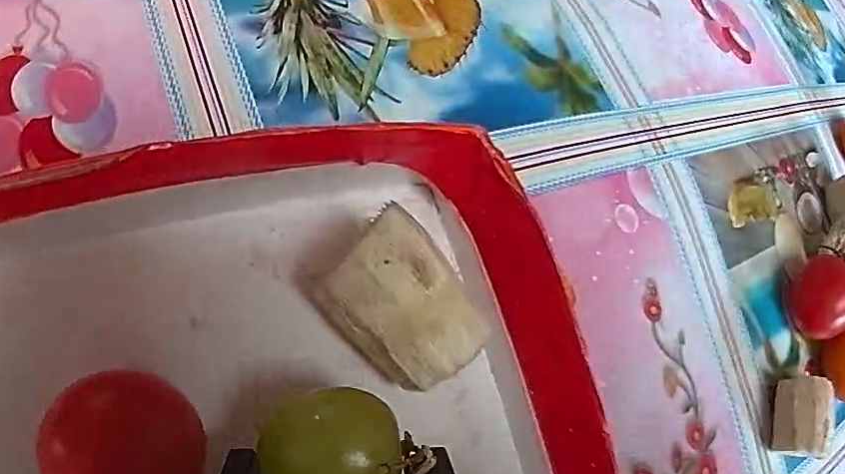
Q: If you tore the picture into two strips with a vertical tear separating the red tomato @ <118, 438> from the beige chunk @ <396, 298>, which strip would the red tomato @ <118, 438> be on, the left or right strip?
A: left
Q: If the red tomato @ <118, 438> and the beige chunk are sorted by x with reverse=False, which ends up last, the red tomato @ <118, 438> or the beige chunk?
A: the beige chunk
